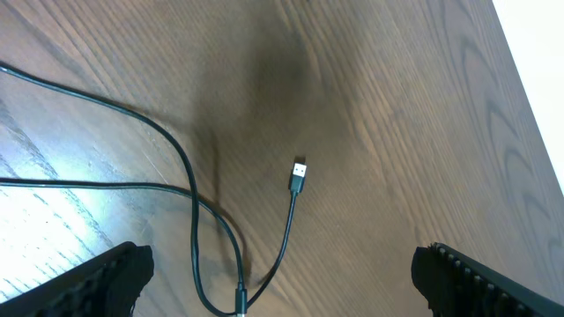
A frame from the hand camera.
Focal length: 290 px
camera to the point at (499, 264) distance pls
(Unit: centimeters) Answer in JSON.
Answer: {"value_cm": 48.2}
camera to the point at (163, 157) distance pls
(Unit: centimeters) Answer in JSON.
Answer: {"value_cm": 25.3}
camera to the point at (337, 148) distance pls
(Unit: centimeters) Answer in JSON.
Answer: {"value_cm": 33.1}
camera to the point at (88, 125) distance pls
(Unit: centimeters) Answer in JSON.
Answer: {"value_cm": 22.8}
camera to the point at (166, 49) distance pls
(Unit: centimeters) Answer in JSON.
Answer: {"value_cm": 25.1}
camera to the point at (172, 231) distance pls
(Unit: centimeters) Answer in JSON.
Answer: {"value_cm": 25.9}
